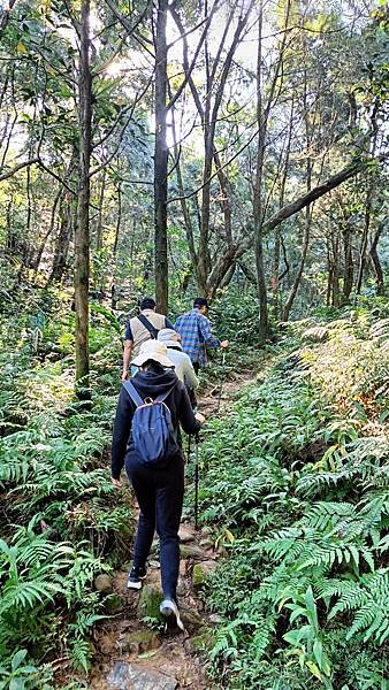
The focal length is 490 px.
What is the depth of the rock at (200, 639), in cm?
361.9
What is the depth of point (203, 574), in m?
4.359
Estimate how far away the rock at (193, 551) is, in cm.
471.9
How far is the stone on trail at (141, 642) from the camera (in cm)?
364.7
